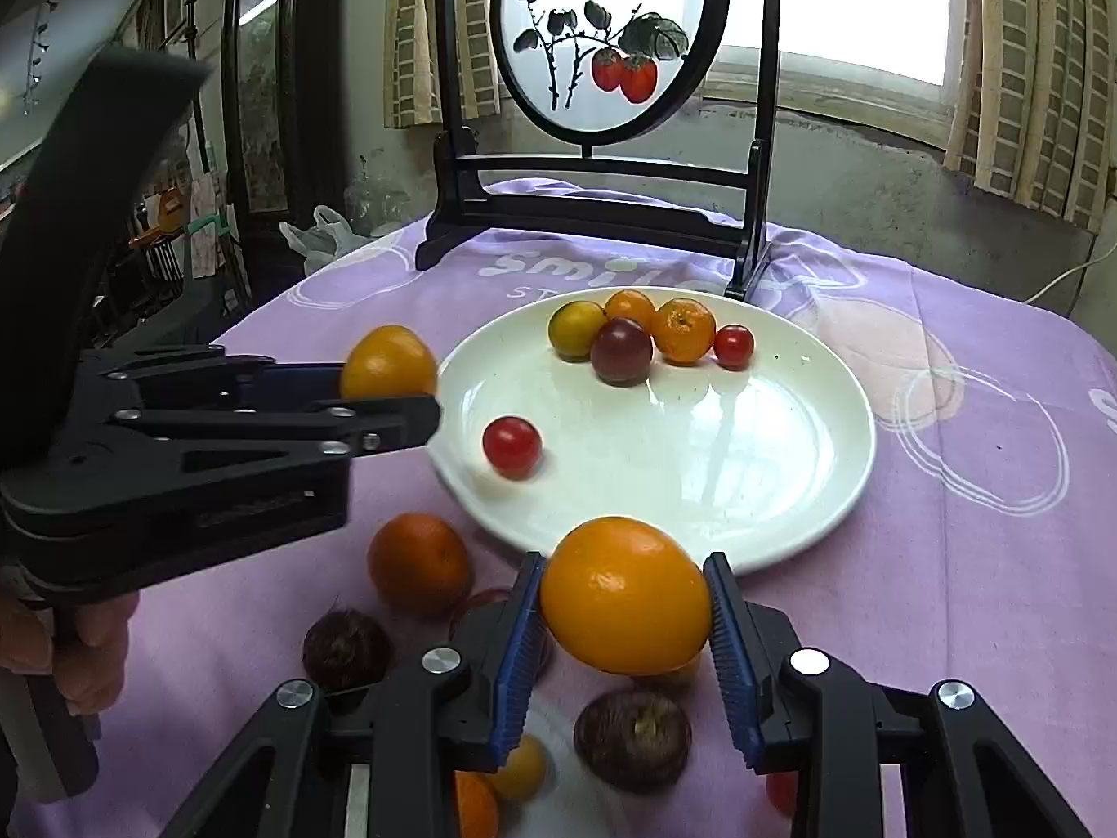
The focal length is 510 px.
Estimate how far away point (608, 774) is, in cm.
14.4
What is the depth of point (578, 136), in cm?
42.4
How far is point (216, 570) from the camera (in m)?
0.208
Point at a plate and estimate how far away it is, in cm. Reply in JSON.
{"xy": [748, 463], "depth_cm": 27.2}
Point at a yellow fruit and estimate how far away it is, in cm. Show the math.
Position in the image: (572, 330)
Edge pixels: (560, 354), (587, 301)
Apparent span = √((587 - 560)² + (354 - 301)²) = 59 px
Physical span ≈ 4.1 cm
Depth = focal length · physical span / apparent span = 510 · 4.1 / 59 = 35.4 cm
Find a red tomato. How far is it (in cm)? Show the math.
Position in the image: (512, 445)
Edge pixels: (490, 423), (533, 466)
Apparent span = √((533 - 490)² + (466 - 423)²) = 61 px
Physical span ≈ 3.1 cm
Depth = focal length · physical span / apparent span = 510 · 3.1 / 61 = 25.9 cm
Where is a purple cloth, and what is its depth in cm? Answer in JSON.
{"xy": [1016, 548], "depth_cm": 21.8}
